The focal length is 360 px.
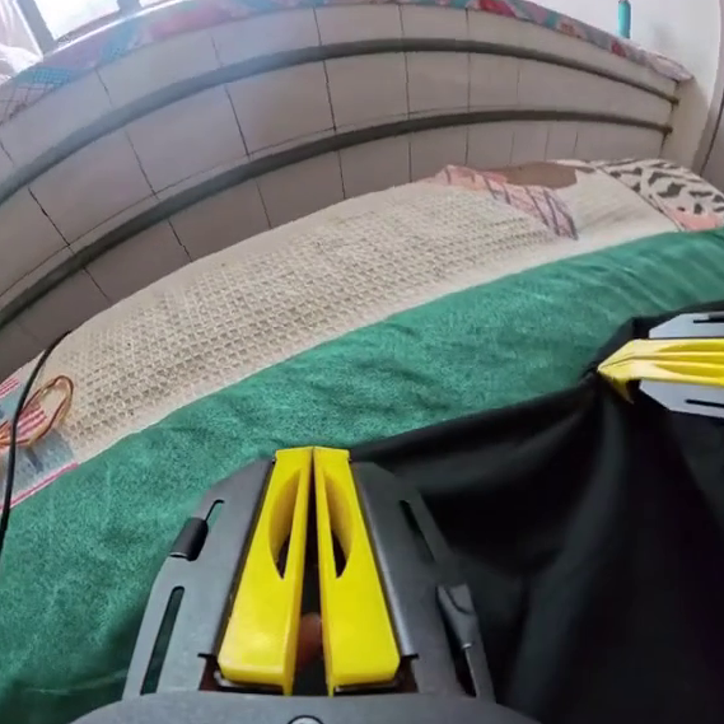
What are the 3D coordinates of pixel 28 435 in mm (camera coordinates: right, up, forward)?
(-409, -62, 312)

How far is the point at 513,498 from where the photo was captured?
8.79 inches

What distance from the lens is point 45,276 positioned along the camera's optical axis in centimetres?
79.5

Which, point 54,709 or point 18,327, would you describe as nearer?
point 54,709

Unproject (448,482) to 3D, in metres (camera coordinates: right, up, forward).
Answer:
(0.059, -0.078, 0.226)

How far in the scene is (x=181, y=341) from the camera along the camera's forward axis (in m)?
0.39

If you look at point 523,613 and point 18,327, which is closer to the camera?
point 523,613

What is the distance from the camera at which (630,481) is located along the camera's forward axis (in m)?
0.22

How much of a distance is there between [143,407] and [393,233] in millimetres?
390

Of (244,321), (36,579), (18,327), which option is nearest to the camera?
(36,579)

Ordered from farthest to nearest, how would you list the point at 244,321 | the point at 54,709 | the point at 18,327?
the point at 18,327 → the point at 244,321 → the point at 54,709

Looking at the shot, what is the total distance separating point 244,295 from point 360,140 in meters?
0.93

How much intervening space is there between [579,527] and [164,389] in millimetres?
402

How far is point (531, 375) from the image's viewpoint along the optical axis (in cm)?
30.3

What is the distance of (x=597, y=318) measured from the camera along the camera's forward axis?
35.3 centimetres

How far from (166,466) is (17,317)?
41.86 inches

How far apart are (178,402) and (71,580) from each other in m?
0.20

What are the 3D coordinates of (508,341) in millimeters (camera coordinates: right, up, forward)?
(136, 24, 327)

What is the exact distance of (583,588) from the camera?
0.18 metres

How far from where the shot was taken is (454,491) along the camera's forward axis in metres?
0.22

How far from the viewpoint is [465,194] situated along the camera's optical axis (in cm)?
57.5

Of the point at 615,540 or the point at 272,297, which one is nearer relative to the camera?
the point at 615,540

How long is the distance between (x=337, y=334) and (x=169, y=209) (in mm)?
861
